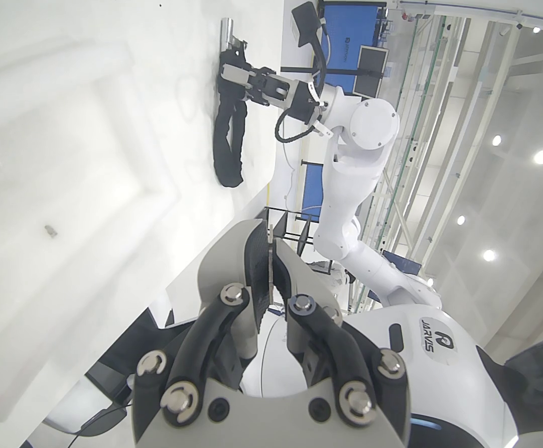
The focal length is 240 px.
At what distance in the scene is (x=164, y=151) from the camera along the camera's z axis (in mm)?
327

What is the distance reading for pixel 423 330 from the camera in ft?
1.390

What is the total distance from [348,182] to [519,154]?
185.49 inches

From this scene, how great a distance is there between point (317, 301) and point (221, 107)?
42.1 cm

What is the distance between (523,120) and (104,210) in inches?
204.30

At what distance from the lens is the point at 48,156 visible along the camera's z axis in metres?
0.182

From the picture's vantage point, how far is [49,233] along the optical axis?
186mm

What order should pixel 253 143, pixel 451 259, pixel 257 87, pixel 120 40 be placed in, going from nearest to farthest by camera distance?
pixel 120 40, pixel 257 87, pixel 253 143, pixel 451 259

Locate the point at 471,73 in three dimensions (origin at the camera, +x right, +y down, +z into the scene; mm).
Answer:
(3327, -2518, 3915)

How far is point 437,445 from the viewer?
1.030ft

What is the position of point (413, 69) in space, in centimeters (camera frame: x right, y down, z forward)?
(247.6, -270.2, 421.8)

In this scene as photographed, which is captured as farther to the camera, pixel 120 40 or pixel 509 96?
pixel 509 96

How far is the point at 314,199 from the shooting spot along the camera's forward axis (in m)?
4.574

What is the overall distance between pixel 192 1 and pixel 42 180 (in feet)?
1.021

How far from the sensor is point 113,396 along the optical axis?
87.8 centimetres

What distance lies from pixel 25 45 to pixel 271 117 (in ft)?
2.063

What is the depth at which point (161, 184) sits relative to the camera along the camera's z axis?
0.267 m

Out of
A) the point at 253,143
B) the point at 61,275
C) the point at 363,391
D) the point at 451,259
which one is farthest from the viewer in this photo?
the point at 451,259

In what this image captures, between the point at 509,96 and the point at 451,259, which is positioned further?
the point at 451,259

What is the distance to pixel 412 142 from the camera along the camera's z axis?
15.795 ft

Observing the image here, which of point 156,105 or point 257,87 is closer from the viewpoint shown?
point 156,105

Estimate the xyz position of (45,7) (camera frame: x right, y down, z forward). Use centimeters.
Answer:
(-16.9, -16.2, 16.5)

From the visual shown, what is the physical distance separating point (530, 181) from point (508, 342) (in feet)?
7.982
